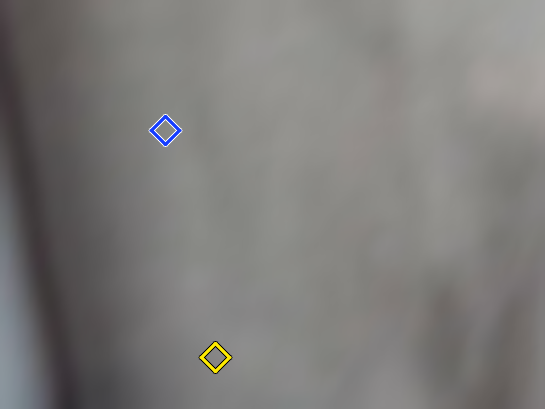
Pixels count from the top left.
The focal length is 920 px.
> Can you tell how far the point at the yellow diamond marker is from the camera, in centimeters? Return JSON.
{"result_cm": 7.5}
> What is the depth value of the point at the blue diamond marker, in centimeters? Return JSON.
{"result_cm": 7.2}
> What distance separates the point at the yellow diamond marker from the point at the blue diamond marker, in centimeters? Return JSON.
{"result_cm": 1.8}
